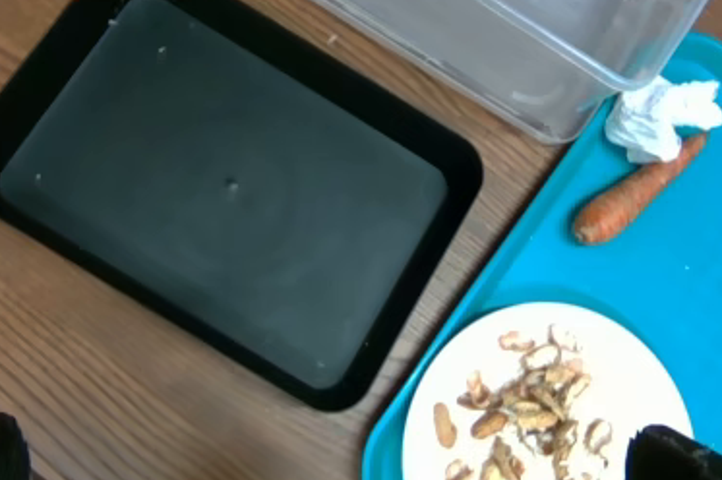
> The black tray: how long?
about 27.6 cm
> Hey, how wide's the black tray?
about 19.1 cm
